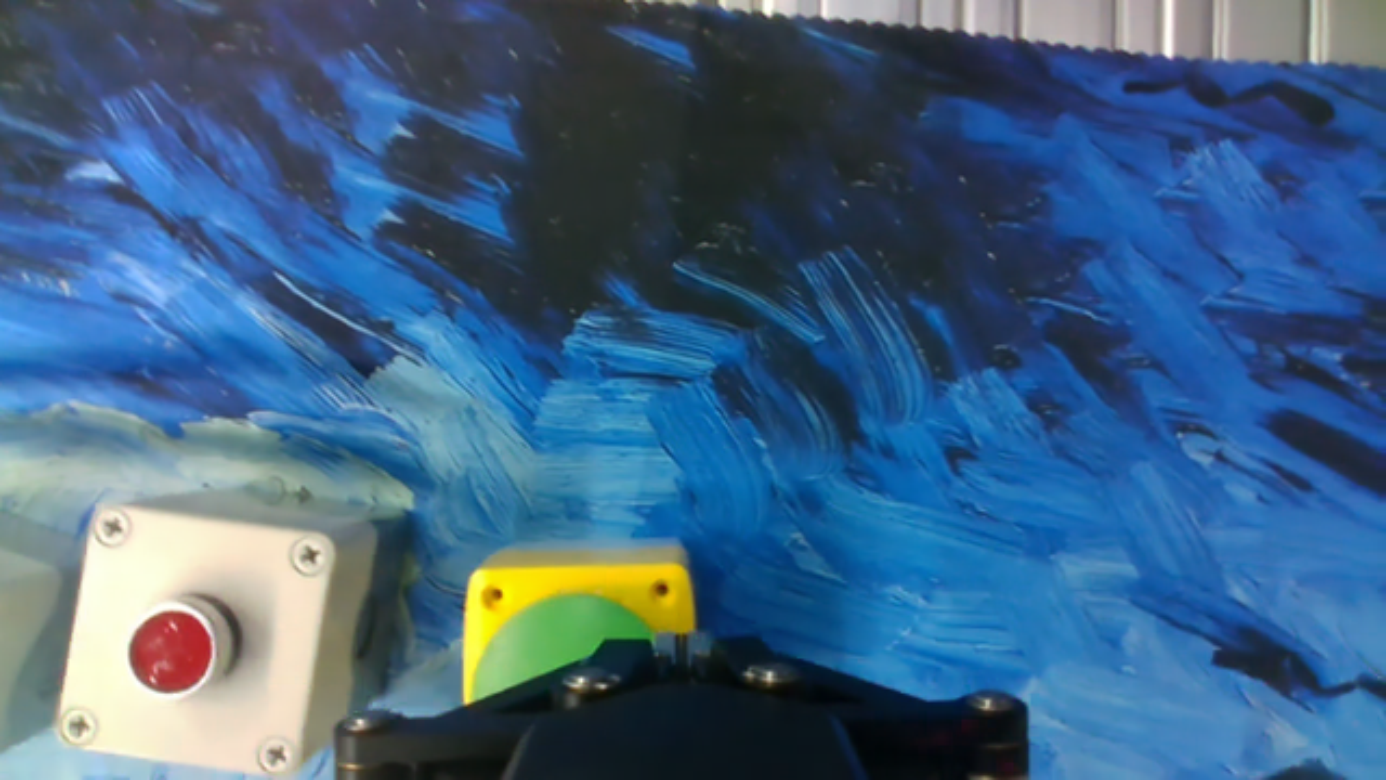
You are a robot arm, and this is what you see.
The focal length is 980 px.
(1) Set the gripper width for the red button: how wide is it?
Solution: 24 millimetres
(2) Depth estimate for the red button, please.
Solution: 279 millimetres
